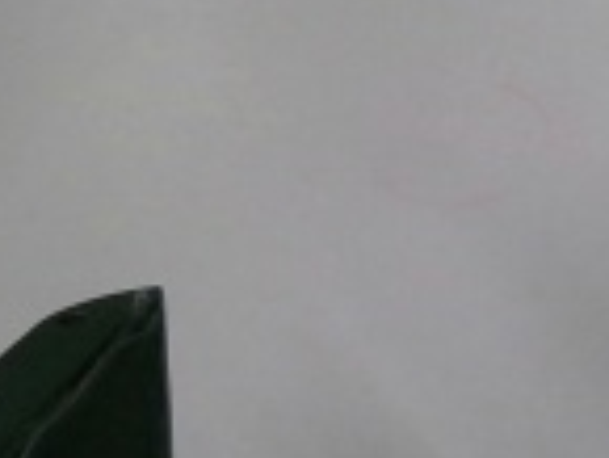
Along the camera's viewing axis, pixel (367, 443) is 15.4 centimeters out.
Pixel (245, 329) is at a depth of 17.7 centimeters.
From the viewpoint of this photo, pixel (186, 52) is 24.2 centimeters away.
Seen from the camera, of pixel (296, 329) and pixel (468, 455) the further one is pixel (296, 329).
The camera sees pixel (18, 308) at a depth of 19.7 centimeters.
